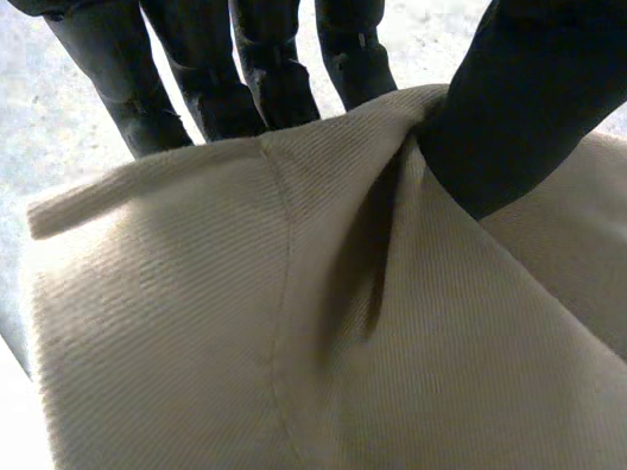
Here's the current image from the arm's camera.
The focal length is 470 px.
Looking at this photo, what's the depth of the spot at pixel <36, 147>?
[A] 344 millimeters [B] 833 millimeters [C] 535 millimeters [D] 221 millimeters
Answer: B
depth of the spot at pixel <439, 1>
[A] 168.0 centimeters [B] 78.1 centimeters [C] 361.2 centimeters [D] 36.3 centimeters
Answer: B
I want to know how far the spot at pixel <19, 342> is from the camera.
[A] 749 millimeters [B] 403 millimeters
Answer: A
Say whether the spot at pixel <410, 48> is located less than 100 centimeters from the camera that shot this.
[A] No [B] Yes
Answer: B
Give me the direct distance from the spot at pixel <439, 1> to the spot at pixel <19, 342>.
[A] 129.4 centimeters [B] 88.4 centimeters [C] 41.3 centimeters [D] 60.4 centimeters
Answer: B
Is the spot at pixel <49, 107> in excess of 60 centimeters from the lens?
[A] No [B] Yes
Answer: B
